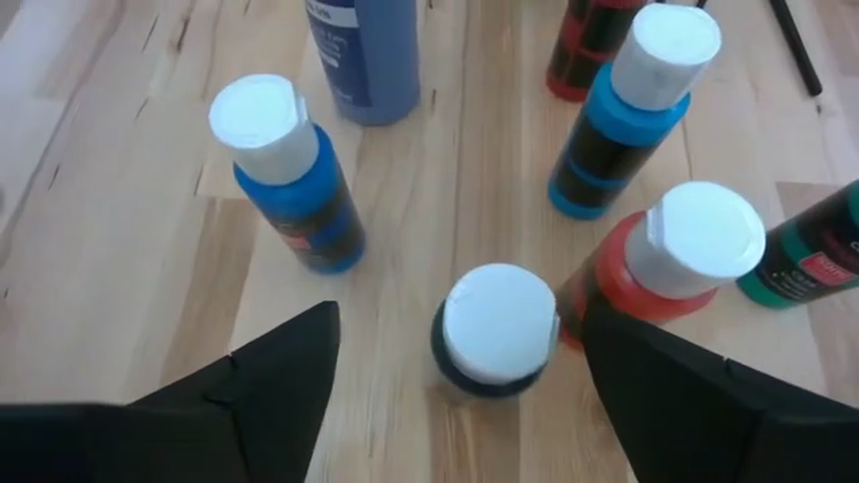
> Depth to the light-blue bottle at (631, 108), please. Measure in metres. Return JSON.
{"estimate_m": 0.147}
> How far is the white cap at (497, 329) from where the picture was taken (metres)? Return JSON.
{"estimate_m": 0.101}
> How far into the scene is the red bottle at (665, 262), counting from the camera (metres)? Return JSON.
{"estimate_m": 0.110}
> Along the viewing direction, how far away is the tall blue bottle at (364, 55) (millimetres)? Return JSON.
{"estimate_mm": 191}
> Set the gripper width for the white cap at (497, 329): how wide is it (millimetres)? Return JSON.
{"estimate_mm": 26}
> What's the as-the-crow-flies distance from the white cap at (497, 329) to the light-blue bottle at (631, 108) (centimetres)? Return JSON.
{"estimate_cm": 9.7}
